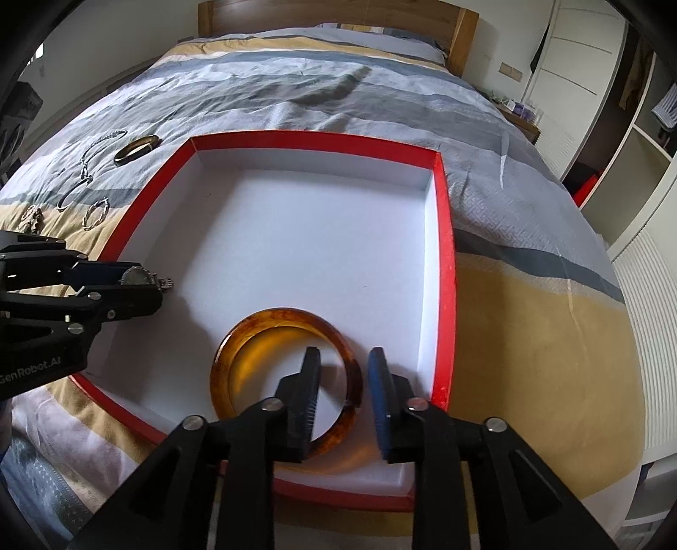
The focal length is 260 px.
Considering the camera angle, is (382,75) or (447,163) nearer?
(447,163)

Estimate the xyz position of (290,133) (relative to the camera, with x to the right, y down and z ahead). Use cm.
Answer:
(-4.0, -11.4, 16.5)

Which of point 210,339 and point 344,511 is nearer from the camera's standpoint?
point 344,511

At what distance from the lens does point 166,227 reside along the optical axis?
0.537 ft

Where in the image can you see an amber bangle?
(271, 330)

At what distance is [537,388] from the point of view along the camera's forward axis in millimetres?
116

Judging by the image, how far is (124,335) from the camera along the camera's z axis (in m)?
0.119

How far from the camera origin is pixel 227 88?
0.359 meters

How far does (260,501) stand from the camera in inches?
1.54

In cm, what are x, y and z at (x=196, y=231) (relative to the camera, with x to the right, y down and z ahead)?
(-10.7, -4.1, 16.4)

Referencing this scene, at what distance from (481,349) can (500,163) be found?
25.7cm

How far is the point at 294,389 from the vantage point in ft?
0.282

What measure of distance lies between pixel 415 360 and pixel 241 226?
0.140 m

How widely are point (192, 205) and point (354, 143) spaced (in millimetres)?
134

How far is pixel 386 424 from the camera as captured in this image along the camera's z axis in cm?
7.1

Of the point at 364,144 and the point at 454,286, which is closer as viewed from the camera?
the point at 454,286

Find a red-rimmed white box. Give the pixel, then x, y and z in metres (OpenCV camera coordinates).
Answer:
(444, 237), at (0.053, -0.027, 0.130)

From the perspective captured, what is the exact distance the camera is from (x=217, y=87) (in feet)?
1.217

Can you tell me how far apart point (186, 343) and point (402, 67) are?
38.97 inches
